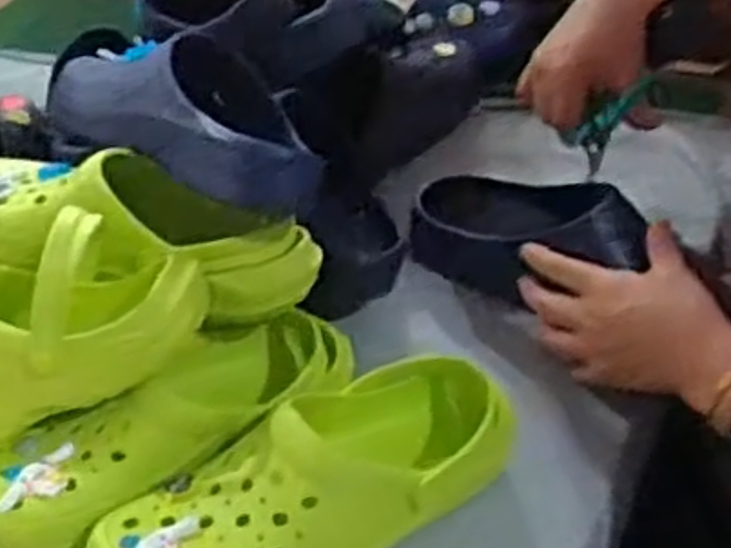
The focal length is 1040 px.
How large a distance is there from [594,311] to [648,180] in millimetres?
274

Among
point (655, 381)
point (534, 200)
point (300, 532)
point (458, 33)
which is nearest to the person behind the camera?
point (300, 532)

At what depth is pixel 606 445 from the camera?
0.70 m

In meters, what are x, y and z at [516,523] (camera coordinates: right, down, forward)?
(0.091, 0.153, 0.656)

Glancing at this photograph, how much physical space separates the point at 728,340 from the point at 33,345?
41.1cm

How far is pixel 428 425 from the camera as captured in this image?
0.71 m

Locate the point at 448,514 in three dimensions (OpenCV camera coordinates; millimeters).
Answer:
(49, 145, 639)

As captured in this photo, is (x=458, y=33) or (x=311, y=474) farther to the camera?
(x=458, y=33)

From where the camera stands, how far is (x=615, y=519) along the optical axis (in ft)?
2.33

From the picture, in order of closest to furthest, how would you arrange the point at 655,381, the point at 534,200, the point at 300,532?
the point at 300,532 → the point at 655,381 → the point at 534,200

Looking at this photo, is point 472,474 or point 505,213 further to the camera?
point 505,213

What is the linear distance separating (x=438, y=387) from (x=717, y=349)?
0.17 meters

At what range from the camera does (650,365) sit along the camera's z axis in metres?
0.67

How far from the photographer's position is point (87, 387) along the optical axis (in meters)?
0.63

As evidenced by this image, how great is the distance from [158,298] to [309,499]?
0.479 ft

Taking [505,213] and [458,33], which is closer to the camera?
[505,213]

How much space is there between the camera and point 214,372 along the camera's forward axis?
0.75 meters

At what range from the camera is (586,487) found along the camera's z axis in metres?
0.69

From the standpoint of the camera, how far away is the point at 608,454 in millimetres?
704

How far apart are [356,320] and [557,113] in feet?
0.73

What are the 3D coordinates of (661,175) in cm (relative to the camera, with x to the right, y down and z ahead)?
(24.5, -8.3, 92.1)

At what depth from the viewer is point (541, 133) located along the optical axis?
0.90 meters

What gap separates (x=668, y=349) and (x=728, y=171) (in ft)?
0.96
